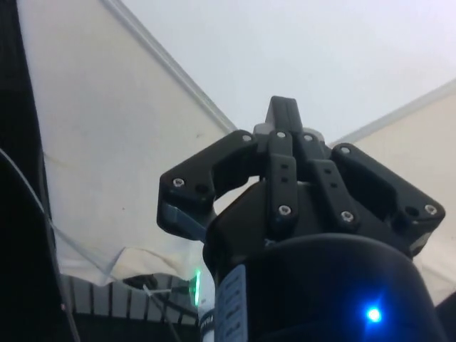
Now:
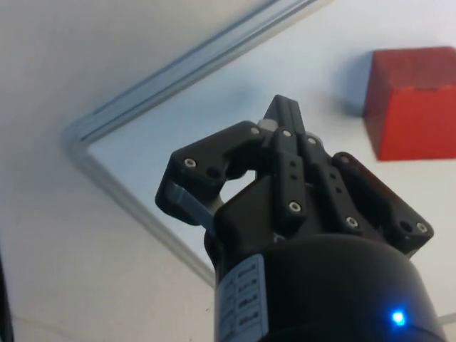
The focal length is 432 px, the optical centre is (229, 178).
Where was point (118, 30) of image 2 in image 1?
out of view
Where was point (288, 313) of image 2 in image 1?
on the gripper
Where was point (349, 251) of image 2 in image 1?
on the gripper
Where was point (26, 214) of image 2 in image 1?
[47, 42]
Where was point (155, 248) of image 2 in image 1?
[147, 70]
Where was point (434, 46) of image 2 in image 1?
out of view
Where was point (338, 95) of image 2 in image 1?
out of view
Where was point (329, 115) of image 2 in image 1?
out of view
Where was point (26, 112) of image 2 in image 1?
out of view
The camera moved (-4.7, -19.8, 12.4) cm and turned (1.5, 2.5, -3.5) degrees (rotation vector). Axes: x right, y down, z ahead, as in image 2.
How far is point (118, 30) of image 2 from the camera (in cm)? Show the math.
In image 1: out of view, so can't triangulate
Estimated depth ≈ 27.7 cm
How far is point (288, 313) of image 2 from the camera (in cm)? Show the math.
In image 1: it moves with the camera, so can't triangulate
Estimated depth ≈ 10.4 cm
